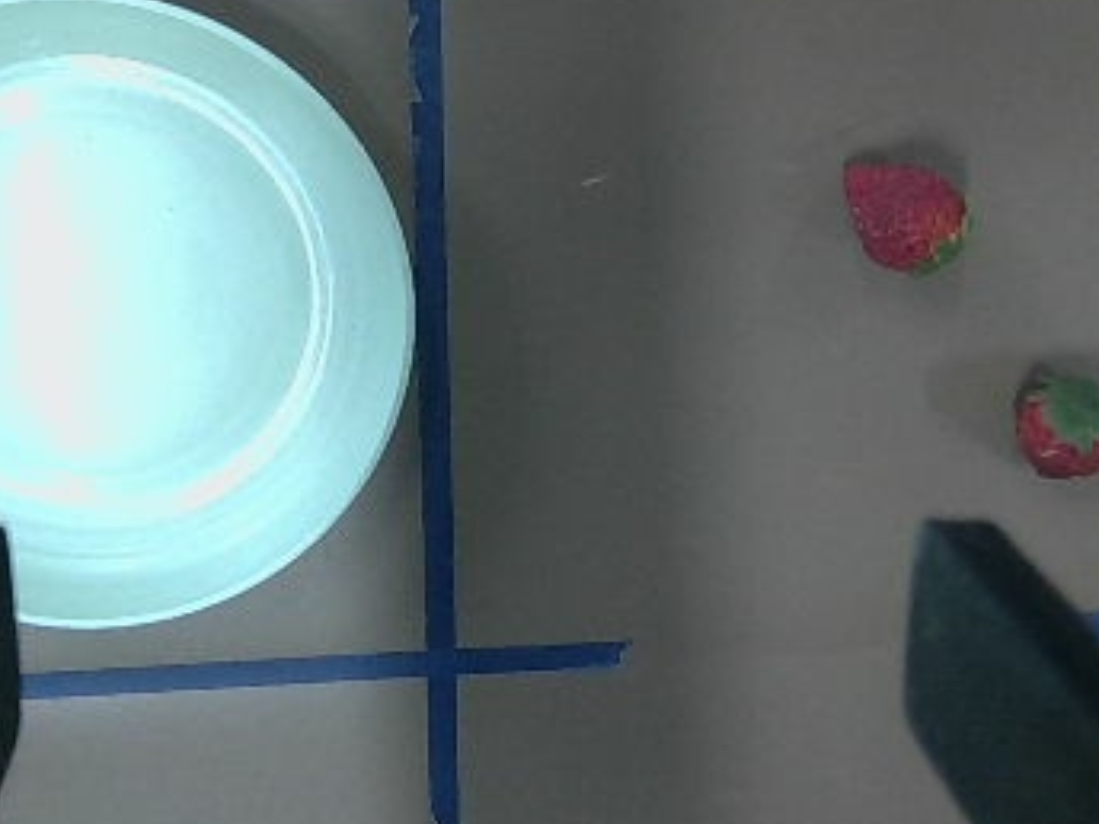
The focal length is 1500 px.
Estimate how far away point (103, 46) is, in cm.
43.3
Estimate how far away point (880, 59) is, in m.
0.45
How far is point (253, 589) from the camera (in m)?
0.49
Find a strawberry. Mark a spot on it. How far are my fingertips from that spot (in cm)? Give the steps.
Where the fingertips would meet: at (459, 565), depth ≈ 15.9 cm
Strawberry: at (912, 221), depth ≈ 43.9 cm
Ahead = object depth - fingertip depth = 43.9 - 15.9 = 28.0 cm
Right of the fingertips ≈ 15.3 cm
Down from the fingertips ≈ -3.3 cm
Total distance = √(ahead² + right² + down²) = √(28.0² + 15.3² + (-3.3)²) = 32.1 cm
